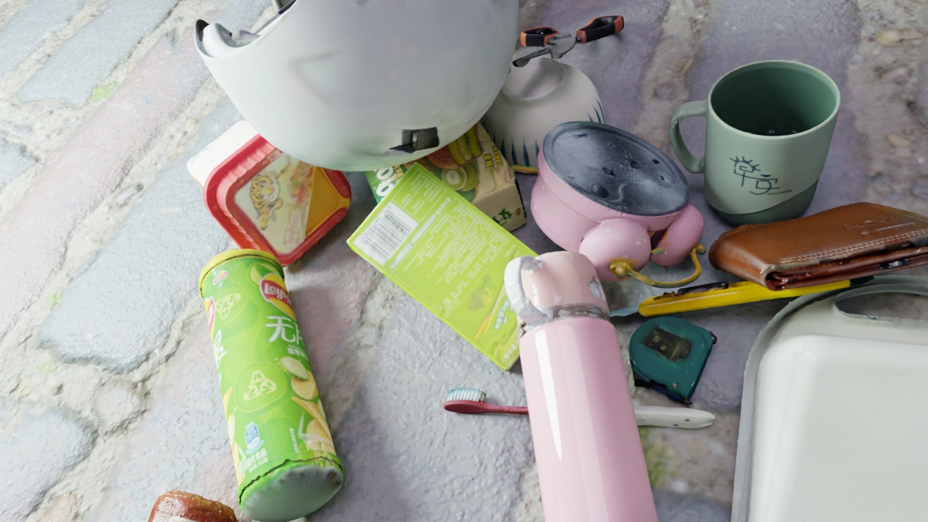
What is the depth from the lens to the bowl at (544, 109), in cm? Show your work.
Edge pixels: (494, 142), (585, 74)
Real size across the line of sight: about 10.6 cm
Apparent size = sqrt((585 - 494)^2 + (142 - 74)^2) = 114 px
Focal length: about 670 px
Distance = focal length * real size / apparent size = 670 * 10.6 / 114 = 62.3 cm
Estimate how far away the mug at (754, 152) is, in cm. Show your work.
Edge pixels: (669, 126), (835, 126)
Real size across the line of sight: about 12.6 cm
Apparent size = 835 - 669 = 166 px
Distance = focal length * real size / apparent size = 670 * 12.6 / 166 = 50.9 cm
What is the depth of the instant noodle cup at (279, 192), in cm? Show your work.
Edge pixels: (222, 134), (317, 242)
Real size across the line of sight: about 13.5 cm
Apparent size = sqrt((317 - 222)^2 + (242 - 134)^2) = 144 px
Distance = focal length * real size / apparent size = 670 * 13.5 / 144 = 62.8 cm
